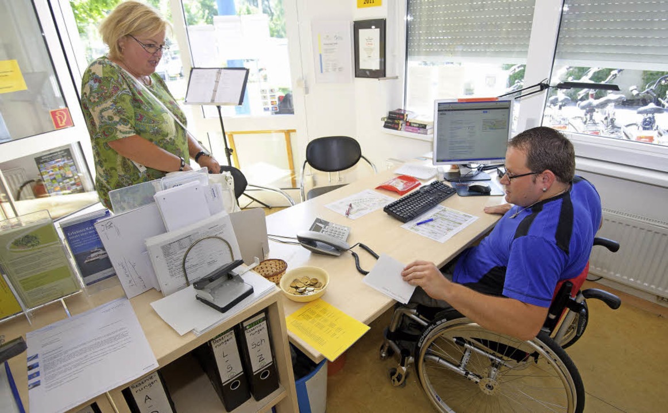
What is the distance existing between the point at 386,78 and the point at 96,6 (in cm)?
385

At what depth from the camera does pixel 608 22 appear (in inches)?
80.7

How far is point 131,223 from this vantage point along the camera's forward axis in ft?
3.00

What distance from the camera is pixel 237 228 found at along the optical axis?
1.25 metres

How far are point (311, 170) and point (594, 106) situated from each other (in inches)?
91.7

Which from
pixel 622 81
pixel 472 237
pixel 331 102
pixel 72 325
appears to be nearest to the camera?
pixel 72 325

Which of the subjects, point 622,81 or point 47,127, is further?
point 47,127

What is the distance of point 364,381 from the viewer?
1767 millimetres

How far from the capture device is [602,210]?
85.0 inches

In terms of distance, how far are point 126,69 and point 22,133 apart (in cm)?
167

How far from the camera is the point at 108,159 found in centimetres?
162

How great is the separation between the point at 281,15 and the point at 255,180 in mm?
1629

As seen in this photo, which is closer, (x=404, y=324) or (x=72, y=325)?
(x=72, y=325)

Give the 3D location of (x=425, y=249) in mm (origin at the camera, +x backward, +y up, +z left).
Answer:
(-1436, -176, -373)

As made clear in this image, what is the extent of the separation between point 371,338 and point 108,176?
1.59 meters

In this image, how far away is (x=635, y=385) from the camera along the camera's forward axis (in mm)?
1699

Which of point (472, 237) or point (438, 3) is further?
point (438, 3)

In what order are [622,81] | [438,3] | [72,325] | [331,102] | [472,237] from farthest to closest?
1. [331,102]
2. [438,3]
3. [622,81]
4. [472,237]
5. [72,325]

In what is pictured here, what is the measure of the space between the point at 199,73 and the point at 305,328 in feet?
7.89

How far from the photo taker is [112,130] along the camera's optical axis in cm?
151

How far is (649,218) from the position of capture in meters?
2.02

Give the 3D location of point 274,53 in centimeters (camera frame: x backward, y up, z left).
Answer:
(-323, 141, 55)

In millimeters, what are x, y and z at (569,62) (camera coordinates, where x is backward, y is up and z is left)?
(-2244, 917, -1495)
